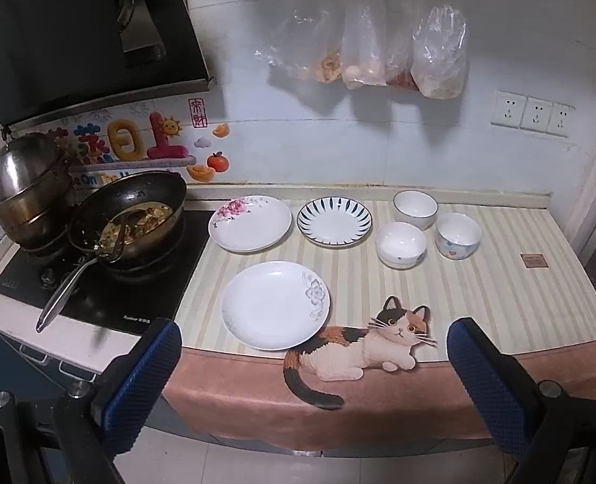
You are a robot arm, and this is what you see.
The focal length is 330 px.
From the camera's viewpoint, the farther of the spot at (475, 165) and the spot at (329, 434) is the spot at (475, 165).
From the camera's viewpoint, the farther of the spot at (168, 474) and the spot at (476, 253) is the spot at (168, 474).
From the camera's viewpoint, the farther of the spot at (386, 308) and the spot at (521, 436) is the spot at (386, 308).
Measured from the camera, the spot at (366, 241) is 774 millimetres away.
The real-world distance between the spot at (476, 253) and the spot at (386, 308) is approximately 296 millimetres.
Measured in 3D, the distance from the spot at (366, 241) to the spot at (521, 436) is 723 millimetres.
